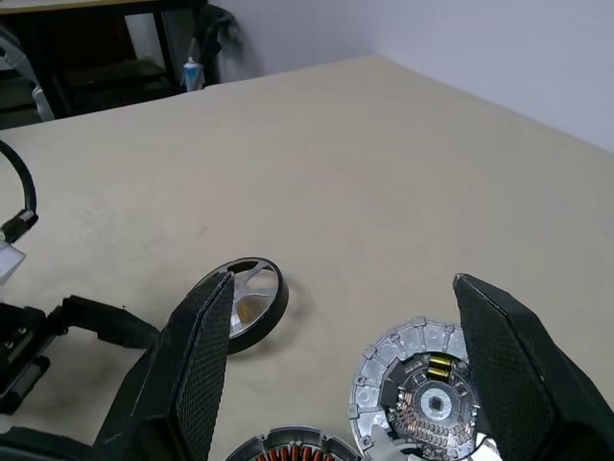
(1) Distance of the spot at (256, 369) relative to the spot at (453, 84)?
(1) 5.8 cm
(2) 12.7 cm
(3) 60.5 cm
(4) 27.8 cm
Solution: (3) 60.5 cm
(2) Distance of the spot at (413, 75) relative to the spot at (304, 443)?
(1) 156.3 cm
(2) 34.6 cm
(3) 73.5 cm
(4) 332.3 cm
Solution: (3) 73.5 cm
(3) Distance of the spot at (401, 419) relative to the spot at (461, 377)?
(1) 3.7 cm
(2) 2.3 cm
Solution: (1) 3.7 cm
